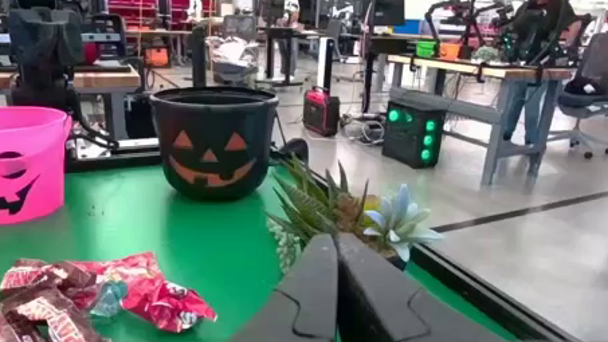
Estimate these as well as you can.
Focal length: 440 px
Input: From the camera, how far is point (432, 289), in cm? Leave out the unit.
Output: 42
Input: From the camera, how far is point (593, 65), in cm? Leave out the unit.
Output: 389
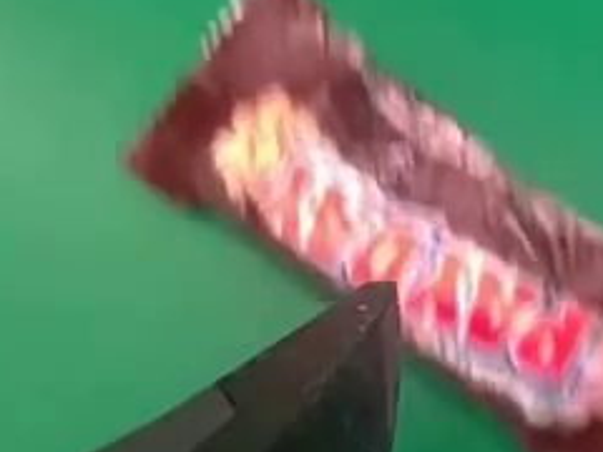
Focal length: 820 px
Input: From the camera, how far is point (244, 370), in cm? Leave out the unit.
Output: 8
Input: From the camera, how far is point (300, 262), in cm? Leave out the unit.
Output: 13
